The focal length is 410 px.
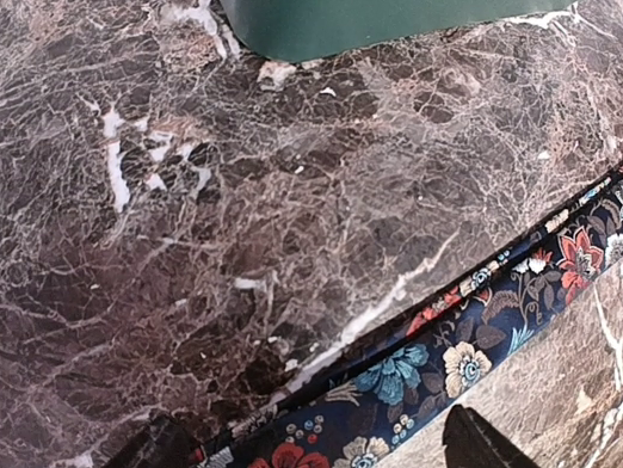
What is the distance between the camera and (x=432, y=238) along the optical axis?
0.529ft

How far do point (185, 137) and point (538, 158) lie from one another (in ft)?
0.539

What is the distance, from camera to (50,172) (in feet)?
0.424

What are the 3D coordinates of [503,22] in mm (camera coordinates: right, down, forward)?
(106, -115, 187)

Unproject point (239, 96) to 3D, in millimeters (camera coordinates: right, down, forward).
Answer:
(-28, -52, 149)

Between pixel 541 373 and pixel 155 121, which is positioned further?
pixel 541 373

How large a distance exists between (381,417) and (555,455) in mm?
123

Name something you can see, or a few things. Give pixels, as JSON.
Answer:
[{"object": "tie", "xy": [510, 313]}]

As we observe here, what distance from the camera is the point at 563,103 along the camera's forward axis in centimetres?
19.1

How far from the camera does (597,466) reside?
17.5cm

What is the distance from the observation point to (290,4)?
0.107 meters

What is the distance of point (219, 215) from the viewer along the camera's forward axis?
0.143 m

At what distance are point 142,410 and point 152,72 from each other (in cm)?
12.6

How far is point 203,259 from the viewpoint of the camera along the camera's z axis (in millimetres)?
140

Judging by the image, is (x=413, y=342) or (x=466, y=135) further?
(x=466, y=135)

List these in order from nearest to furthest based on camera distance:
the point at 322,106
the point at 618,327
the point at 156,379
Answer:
1. the point at 156,379
2. the point at 322,106
3. the point at 618,327

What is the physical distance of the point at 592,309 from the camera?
7.12 inches

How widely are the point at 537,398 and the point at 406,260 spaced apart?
101 mm
